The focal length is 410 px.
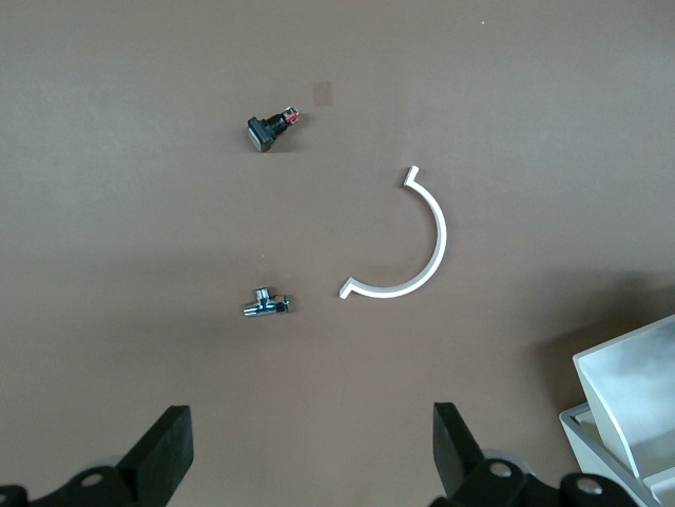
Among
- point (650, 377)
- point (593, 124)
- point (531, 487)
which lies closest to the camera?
point (531, 487)

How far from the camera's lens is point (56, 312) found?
57.2cm

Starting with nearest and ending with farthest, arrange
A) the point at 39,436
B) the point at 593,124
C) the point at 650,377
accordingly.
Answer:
the point at 650,377, the point at 593,124, the point at 39,436

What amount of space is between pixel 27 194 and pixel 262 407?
43.3 centimetres

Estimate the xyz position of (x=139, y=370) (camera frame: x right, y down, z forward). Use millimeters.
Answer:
(-289, 161, 584)

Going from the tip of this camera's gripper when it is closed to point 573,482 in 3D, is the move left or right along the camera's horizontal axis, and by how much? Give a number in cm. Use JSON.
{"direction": "right", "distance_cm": 6.6}

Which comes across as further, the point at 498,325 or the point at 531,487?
the point at 498,325

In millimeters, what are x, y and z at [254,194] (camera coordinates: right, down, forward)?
(-114, -84, 543)

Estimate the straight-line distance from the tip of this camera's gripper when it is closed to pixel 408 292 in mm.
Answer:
394

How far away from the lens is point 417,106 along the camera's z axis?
52.2 cm

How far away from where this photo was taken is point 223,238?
0.55m

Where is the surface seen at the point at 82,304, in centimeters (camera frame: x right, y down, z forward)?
(-36.3, 6.6, 57.0)

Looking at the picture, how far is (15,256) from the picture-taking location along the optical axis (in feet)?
1.84

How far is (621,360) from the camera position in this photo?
479 millimetres

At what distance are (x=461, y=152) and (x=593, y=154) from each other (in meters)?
0.17

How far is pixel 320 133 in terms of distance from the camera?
529 millimetres

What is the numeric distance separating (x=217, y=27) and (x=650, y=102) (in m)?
0.56

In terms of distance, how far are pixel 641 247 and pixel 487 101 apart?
0.942ft

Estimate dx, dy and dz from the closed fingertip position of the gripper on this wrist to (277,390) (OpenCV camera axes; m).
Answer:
(-0.080, 0.128, 0.422)

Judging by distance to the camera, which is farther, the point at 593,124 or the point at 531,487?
the point at 593,124

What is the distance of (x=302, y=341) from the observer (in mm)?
574

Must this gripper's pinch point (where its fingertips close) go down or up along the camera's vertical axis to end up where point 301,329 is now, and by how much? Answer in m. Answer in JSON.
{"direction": "down", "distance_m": 0.037}

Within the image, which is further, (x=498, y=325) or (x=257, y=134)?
(x=498, y=325)

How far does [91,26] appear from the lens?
511mm

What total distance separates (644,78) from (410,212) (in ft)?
1.11

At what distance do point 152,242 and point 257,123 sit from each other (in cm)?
22.2

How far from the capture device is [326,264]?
0.56 m
